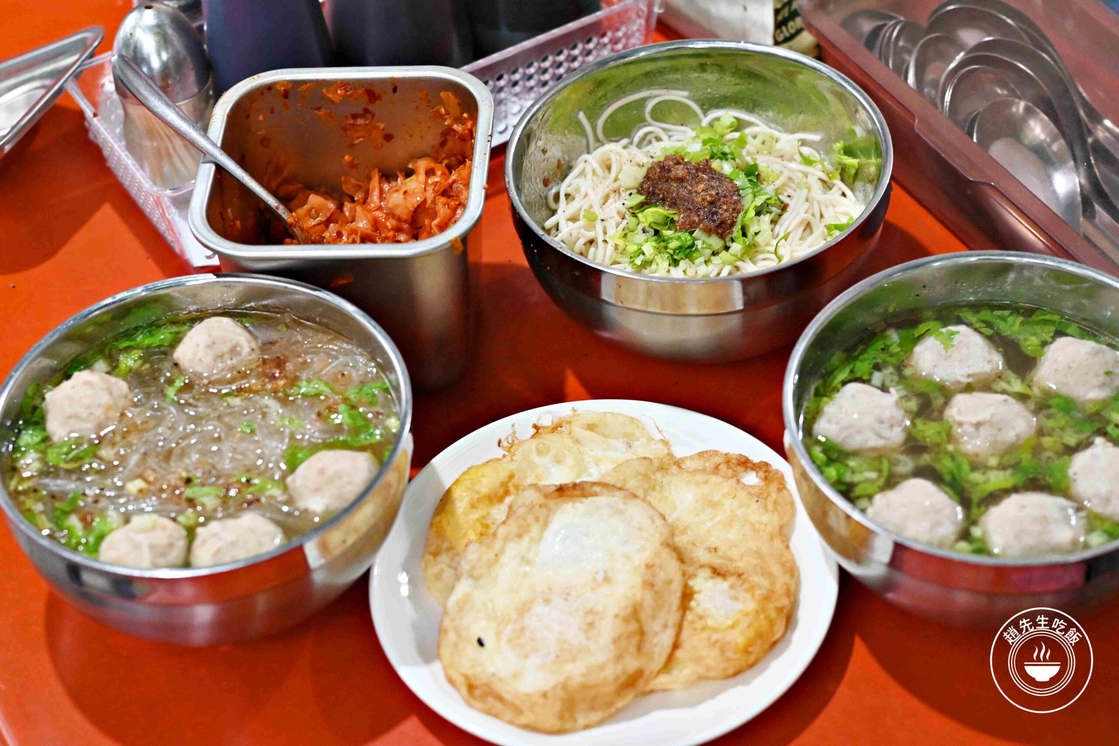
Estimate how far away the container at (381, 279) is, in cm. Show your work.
Edges: (425, 67), (425, 390)
Physical size ≈ 14.6 cm
Apparent size = 390 - 67 = 323 px
Focal length ≈ 2330 px
Depth = focal length · physical size / apparent size = 2330 · 14.6 / 323 = 105.3 cm
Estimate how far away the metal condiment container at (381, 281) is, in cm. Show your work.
Edges: (422, 66), (422, 389)
Physical size ≈ 14.6 cm
Apparent size = 389 - 66 = 323 px
Depth = focal length · physical size / apparent size = 2330 · 14.6 / 323 = 105.3 cm
